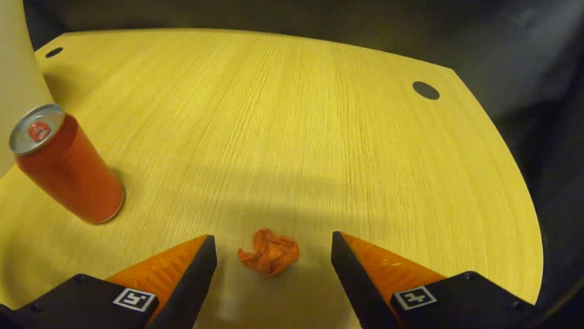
| the surface at (266, 120) depth from viewpoint (mm) | 284 |
| foreground pick, the surface at (462, 233) vs the surface at (398, 60) | surface at (462, 233) |
| the surface at (444, 171) vs the surface at (259, 66) nearer | surface at (444, 171) |
| point-to-point distance the surface at (194, 98)–the surface at (462, 233) (mm) | 372 |
| distance camera to the surface at (177, 124) (mm) | 262 |
